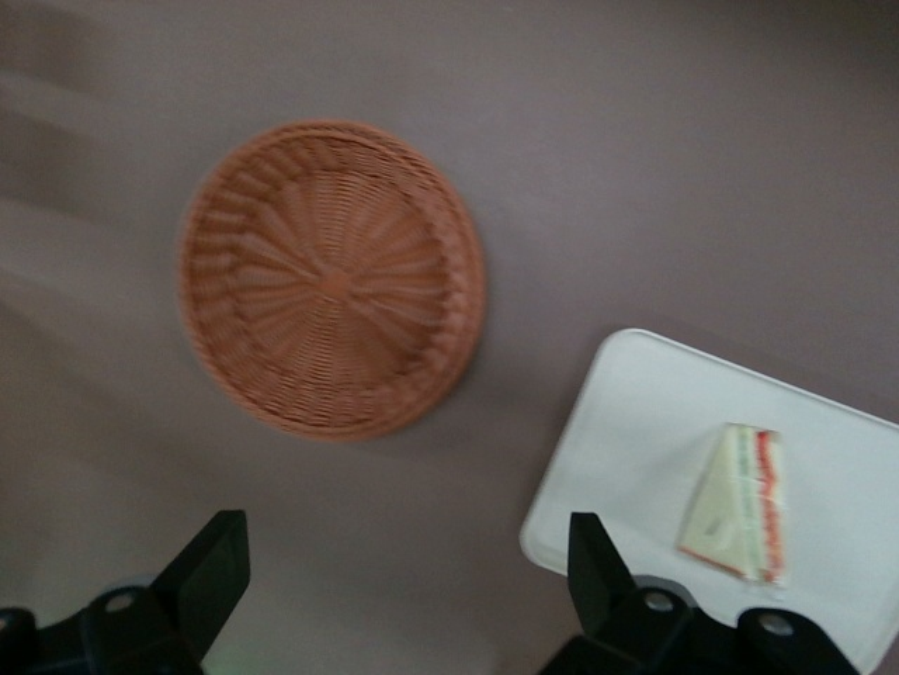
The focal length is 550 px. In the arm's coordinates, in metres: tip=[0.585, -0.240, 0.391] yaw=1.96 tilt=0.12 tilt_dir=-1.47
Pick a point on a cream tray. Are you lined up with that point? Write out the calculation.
Cream tray: pixel (632, 436)
Where the gripper would land: (484, 346)
Gap right in the picture: about 0.148 m
Gap up in the picture: about -0.090 m
Picture right, in the arm's axes = (cos(yaw), sin(yaw)) = (cos(1.96), sin(1.96)) = (-0.379, 0.925)
Picture up, in the arm's axes = (-sin(yaw), cos(yaw)) = (-0.925, -0.379)
Move = gap right * picture right + gap up * picture up = 0.148 * (-0.379, 0.925) + (-0.090) * (-0.925, -0.379) = (0.027, 0.171) m
Goal = tip + move = (0.585, -0.240) + (0.027, 0.171) = (0.612, -0.069) m
Length of the move = sqrt(0.027^2 + 0.171^2) = 0.173 m
Lined up (within 0.02 m)? 0.173 >= 0.02, so no
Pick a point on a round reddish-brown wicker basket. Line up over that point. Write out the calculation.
Round reddish-brown wicker basket: pixel (333, 277)
Where the gripper would land: (484, 346)
Gap right in the picture: about -0.151 m
Gap up in the picture: about 0.069 m
Picture right, in the arm's axes = (cos(yaw), sin(yaw)) = (cos(1.96), sin(1.96)) = (-0.379, 0.925)
Picture up, in the arm's axes = (-sin(yaw), cos(yaw)) = (-0.925, -0.379)
Move = gap right * picture right + gap up * picture up = -0.151 * (-0.379, 0.925) + 0.069 * (-0.925, -0.379) = (-0.007, -0.166) m
Goal = tip + move = (0.585, -0.240) + (-0.007, -0.166) = (0.578, -0.406) m
Length of the move = sqrt((-0.007)^2 + (-0.166)^2) = 0.166 m
Lined up before the move (within 0.02 m)? 0.166 >= 0.02, so no
